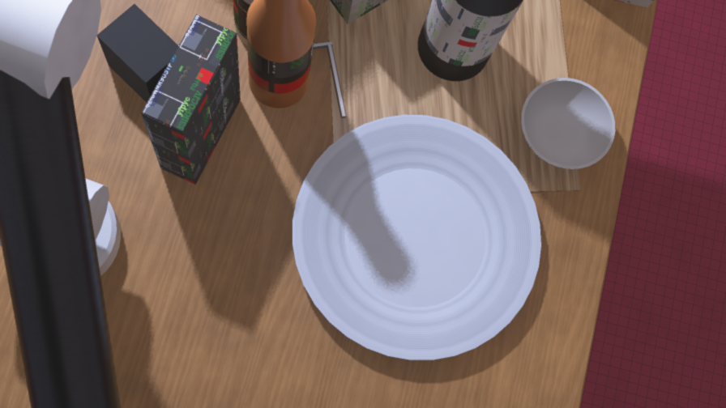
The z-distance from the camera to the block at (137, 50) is 34.2 in.
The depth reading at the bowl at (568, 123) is 38.1 in.
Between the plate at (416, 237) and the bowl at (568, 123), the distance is 7.9 in.
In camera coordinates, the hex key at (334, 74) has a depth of 37.5 in.
